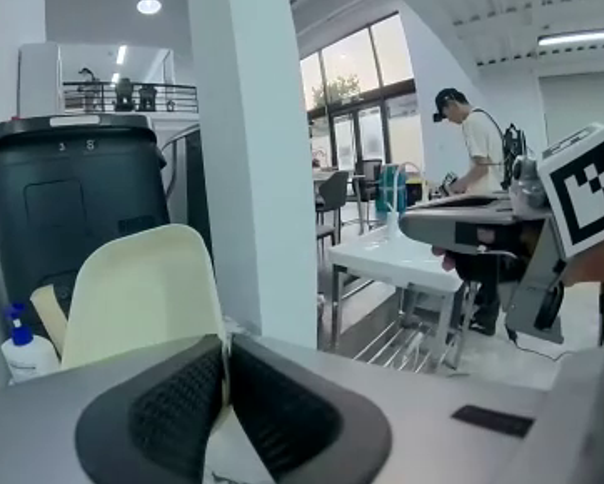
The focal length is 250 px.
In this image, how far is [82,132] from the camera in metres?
0.450

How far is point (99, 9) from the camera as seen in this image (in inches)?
97.08

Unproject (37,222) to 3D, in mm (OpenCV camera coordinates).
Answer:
(-664, -29, 414)

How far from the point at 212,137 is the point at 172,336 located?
607 millimetres

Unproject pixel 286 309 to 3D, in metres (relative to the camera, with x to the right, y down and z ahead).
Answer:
(-0.038, 0.180, 0.678)

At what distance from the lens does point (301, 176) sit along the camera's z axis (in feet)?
2.111

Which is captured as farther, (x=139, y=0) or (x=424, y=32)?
(x=424, y=32)

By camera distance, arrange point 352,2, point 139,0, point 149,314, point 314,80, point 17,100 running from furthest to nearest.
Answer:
point 314,80 > point 352,2 > point 139,0 > point 17,100 > point 149,314

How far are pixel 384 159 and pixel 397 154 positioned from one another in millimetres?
311

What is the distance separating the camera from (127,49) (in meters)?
3.668

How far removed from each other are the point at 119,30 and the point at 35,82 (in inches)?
181.35

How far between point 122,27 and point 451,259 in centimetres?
641.7

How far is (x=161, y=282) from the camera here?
13.3cm

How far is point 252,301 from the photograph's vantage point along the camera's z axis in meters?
0.625

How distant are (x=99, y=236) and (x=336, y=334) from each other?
0.983m

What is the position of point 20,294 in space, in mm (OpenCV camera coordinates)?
(-722, 177, 402)

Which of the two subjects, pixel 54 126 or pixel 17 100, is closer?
pixel 54 126

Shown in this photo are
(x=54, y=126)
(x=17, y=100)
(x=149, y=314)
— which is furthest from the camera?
(x=17, y=100)

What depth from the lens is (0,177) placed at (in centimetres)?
32.7

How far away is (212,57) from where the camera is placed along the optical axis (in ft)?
1.700

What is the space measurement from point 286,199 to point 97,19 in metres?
5.975

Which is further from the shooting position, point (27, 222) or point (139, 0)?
point (139, 0)

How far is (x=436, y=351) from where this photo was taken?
0.819 m
